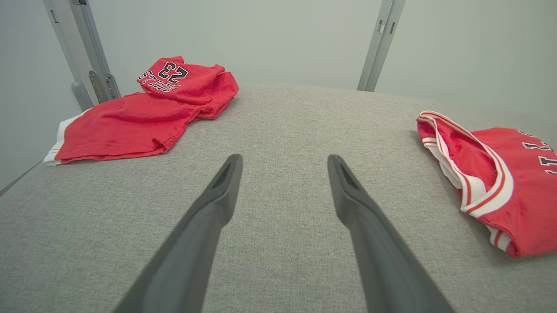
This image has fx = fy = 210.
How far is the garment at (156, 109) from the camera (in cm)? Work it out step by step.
True size ~ 22.2 cm
Opposite edges: (79, 159), (222, 67)
Apparent size = sqrt((222 - 79)**2 + (159 - 67)**2) = 170 px
Depth = focal length * true size / apparent size = 210 * 22.2 / 170 = 27.4 cm
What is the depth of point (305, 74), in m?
0.722
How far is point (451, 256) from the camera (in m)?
0.186
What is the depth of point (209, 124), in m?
0.305
